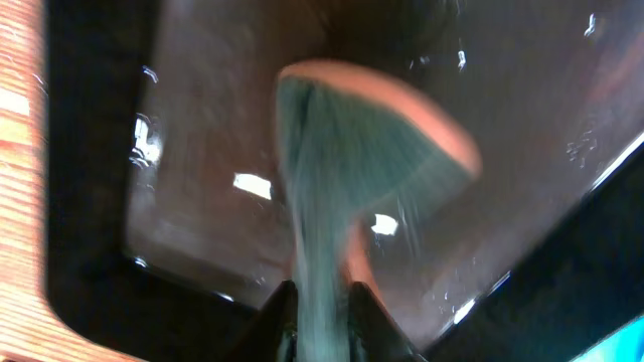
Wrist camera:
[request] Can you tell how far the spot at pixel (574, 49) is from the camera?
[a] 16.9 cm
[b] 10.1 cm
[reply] [b]
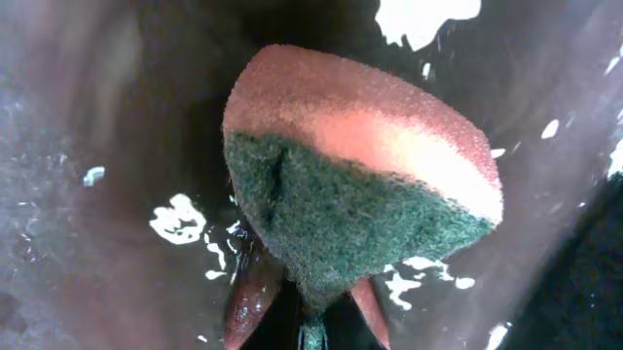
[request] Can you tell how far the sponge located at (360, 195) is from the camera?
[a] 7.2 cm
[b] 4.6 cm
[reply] [a]
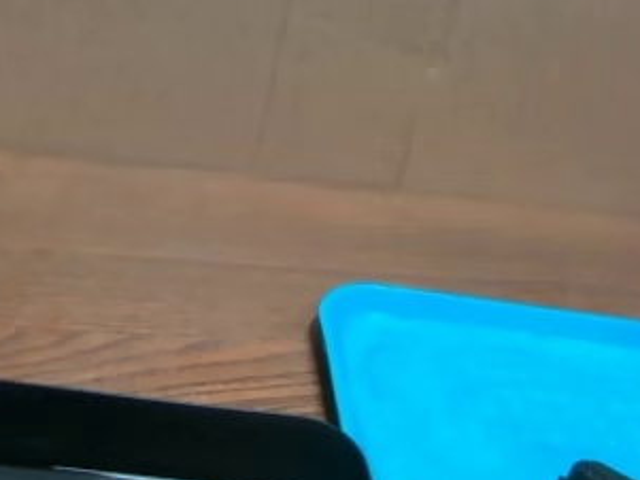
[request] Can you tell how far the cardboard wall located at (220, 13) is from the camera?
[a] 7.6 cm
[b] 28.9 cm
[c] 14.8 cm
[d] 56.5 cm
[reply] [d]
